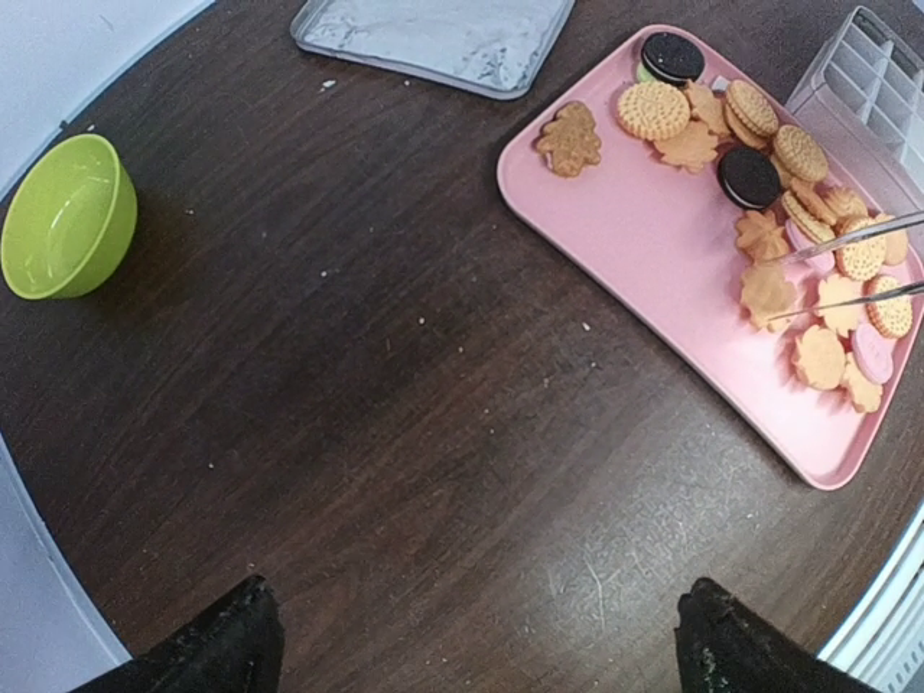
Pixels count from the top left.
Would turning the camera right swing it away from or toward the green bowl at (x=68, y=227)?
away from
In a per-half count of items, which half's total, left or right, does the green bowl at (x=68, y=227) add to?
left
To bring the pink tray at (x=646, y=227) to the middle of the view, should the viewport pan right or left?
right
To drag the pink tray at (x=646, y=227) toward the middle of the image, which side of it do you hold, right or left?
left
